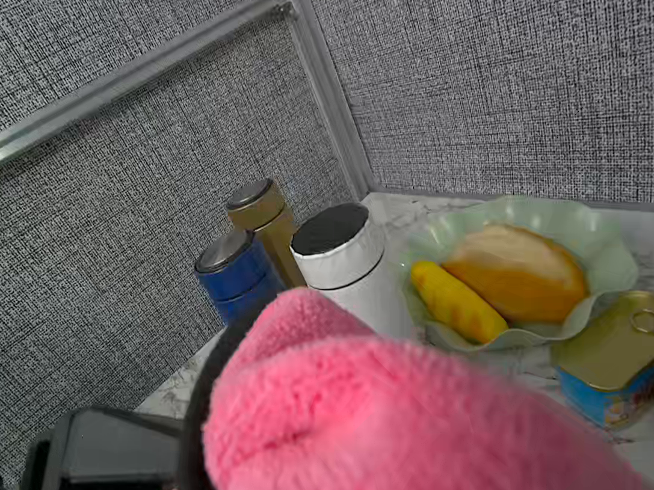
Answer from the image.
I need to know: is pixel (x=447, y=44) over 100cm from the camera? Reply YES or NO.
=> NO
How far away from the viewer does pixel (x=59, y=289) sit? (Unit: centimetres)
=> 54.3cm
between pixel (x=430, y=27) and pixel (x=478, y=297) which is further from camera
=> Pixel (x=430, y=27)
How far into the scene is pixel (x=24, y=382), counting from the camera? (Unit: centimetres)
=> 52.9cm
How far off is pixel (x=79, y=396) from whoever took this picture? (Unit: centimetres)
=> 57.9cm
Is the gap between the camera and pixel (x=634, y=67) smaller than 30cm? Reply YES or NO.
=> NO
